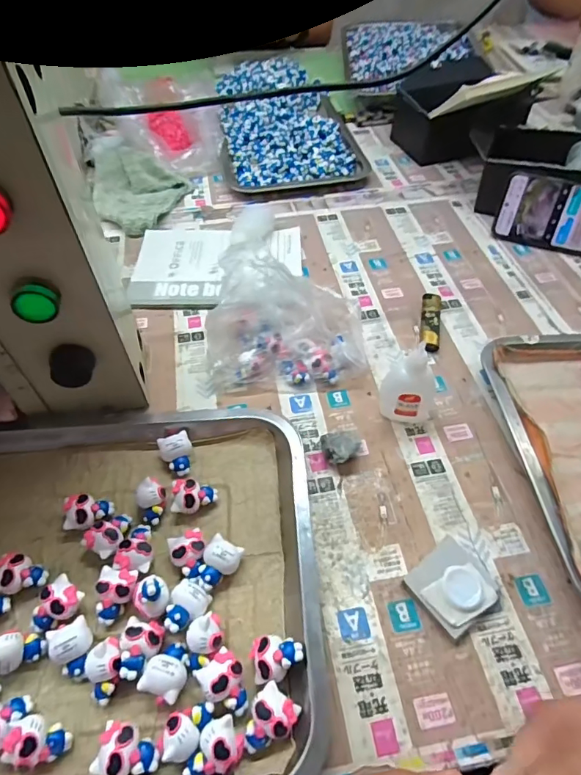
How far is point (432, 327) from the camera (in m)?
0.492
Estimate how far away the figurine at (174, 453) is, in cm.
37.9
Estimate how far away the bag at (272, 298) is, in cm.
44.3
